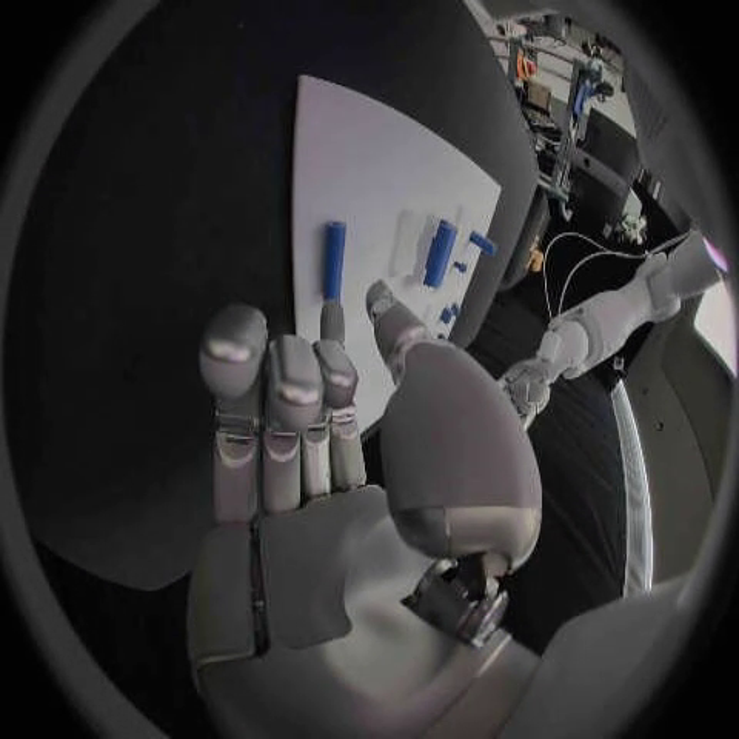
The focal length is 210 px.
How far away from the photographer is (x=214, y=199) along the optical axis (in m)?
0.081

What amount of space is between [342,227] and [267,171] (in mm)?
56

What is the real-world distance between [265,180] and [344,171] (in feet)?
0.178

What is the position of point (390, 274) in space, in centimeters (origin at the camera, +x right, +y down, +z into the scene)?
(2.9, -7.9, 20.9)

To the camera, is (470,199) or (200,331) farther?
(470,199)

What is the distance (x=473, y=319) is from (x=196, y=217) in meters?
0.687

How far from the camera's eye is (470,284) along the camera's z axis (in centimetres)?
40.8

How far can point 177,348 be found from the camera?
104mm

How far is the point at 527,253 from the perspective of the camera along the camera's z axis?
1.137m

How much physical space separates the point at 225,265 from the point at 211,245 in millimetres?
14

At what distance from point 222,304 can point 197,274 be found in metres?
0.024

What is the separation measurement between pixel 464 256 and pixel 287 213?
28.5cm

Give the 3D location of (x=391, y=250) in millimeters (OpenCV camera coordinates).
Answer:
(28, -93, 191)

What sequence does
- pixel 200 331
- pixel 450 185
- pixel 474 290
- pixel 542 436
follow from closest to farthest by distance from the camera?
1. pixel 200 331
2. pixel 450 185
3. pixel 474 290
4. pixel 542 436

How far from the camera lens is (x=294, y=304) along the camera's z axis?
0.151 m

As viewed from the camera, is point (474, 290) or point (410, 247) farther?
point (474, 290)

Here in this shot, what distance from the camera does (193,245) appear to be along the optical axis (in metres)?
0.085

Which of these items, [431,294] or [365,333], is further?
[431,294]

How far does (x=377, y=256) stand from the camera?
7.23 inches

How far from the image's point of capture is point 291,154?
0.308 feet

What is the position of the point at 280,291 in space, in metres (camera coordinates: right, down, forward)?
(-0.060, -0.045, 0.141)

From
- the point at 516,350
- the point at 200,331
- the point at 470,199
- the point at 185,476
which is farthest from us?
the point at 516,350

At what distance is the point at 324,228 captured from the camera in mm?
133
